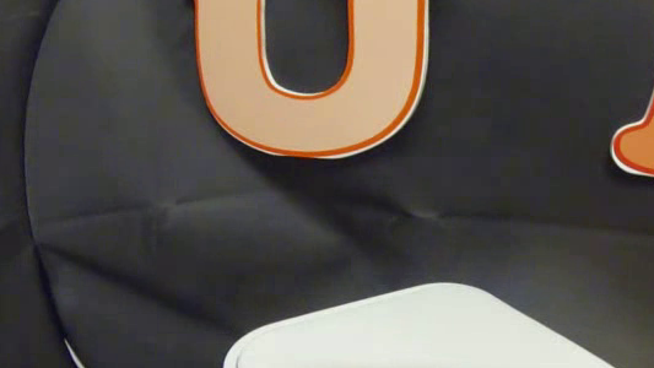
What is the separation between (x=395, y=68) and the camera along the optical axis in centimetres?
32.6

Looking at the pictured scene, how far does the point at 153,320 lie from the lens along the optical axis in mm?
576

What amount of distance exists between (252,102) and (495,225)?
0.29 metres

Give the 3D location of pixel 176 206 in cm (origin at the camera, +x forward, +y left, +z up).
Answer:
(48.2, 19.6, -2.1)

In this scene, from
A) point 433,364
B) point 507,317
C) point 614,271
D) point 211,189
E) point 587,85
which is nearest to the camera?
point 433,364

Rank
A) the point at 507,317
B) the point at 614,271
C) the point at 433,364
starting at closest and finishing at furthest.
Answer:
the point at 433,364, the point at 507,317, the point at 614,271

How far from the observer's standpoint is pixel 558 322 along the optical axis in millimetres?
378

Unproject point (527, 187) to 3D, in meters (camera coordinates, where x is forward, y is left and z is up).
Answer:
(0.332, -0.183, 0.002)

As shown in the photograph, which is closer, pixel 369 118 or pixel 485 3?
pixel 485 3

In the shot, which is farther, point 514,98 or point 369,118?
point 369,118

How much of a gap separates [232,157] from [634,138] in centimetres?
41.4

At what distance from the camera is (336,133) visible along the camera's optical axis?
37.7cm

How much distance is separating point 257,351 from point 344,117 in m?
0.24

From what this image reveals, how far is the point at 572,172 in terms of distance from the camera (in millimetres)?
309

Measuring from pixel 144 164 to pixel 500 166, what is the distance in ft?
1.37

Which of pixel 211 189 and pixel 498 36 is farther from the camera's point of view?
pixel 211 189

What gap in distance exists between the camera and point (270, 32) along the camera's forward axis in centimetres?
38.0

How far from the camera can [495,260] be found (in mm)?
373

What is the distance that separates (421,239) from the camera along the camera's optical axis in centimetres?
39.8

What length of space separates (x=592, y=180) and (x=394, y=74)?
0.696 feet

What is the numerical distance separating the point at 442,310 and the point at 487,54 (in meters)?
0.24

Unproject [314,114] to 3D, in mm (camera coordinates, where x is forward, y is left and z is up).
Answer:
(380, 15, 76)

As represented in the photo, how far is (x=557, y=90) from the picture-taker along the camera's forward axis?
0.950 feet
